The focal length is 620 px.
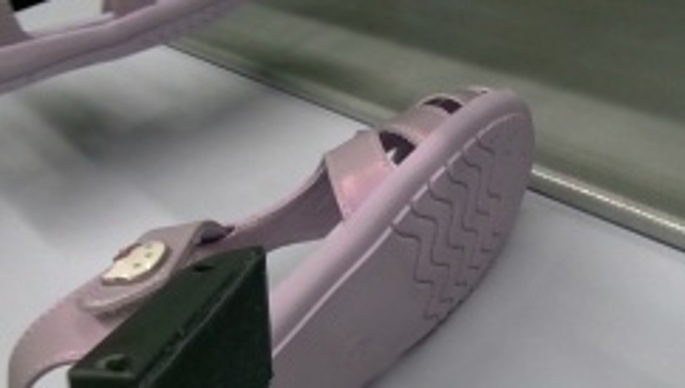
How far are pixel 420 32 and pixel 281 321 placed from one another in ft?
0.915

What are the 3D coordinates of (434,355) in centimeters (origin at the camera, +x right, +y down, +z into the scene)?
(2.9, 5.1, 19.1)

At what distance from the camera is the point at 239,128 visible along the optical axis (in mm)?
344

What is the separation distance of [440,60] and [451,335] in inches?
7.68

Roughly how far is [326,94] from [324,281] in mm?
205

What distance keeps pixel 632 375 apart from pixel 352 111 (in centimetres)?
19.8

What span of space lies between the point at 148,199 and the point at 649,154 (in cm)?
22.8

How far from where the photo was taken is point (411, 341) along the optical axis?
0.182 meters

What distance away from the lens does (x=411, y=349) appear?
0.640 ft

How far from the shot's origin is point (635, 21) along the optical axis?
333 mm

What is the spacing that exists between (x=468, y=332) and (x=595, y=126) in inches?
4.95

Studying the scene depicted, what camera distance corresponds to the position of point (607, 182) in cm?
23.2

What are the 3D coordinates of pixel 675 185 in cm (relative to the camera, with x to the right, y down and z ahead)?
(12.8, -0.4, 22.1)

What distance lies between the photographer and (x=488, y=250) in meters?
0.198

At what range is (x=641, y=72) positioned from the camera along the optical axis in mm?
290

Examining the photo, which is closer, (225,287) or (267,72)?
(225,287)

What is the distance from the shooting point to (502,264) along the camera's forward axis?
0.215m

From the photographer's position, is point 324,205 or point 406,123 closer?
point 406,123

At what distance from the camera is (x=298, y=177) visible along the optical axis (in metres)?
0.292

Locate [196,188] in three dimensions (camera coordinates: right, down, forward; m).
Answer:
(-0.067, -0.002, 0.305)

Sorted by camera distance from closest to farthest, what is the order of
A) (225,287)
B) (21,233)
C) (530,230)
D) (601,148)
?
(225,287)
(530,230)
(601,148)
(21,233)

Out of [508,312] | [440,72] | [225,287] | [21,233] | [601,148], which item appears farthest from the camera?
[440,72]
